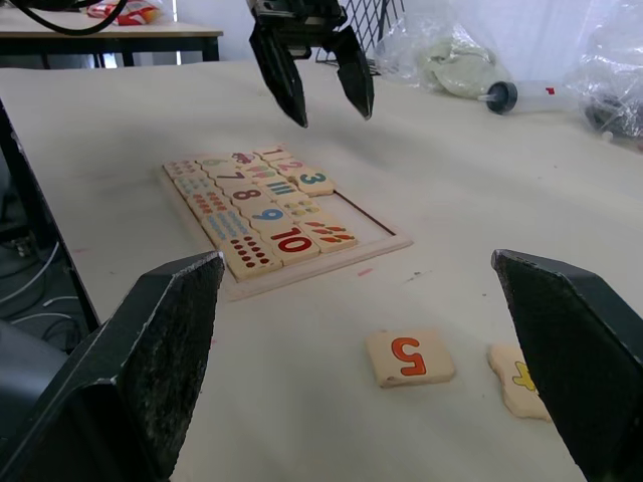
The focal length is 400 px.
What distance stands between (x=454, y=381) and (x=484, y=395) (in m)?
0.013

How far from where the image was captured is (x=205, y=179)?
32.2 centimetres

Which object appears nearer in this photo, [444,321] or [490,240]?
[444,321]

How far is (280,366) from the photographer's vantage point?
171mm

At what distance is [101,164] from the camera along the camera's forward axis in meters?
0.347

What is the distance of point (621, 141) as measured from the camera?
48.3cm

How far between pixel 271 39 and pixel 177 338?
0.904 feet

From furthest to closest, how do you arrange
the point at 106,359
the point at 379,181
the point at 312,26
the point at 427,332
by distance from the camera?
1. the point at 379,181
2. the point at 312,26
3. the point at 427,332
4. the point at 106,359

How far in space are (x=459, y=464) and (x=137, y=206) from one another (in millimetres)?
258

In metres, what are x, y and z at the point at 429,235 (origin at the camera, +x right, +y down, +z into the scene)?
(0.075, -0.002, 0.271)

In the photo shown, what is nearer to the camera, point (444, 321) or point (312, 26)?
point (444, 321)

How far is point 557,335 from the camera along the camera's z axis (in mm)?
76

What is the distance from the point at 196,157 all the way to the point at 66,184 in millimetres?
108

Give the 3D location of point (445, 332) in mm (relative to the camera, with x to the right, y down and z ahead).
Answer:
(62, 46, 193)

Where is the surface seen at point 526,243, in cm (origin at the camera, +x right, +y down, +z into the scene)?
(14.1, 0.3, 26.7)

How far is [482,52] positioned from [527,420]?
2.160 feet

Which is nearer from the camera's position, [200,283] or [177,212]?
[200,283]

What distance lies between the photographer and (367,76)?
321 mm

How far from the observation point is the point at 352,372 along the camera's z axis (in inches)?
6.71

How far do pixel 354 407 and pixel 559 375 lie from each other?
9.6cm

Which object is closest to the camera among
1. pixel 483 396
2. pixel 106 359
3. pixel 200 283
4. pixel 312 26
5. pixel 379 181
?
pixel 106 359

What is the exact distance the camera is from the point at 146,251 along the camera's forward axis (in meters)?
0.239

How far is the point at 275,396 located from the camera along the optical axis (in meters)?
0.158
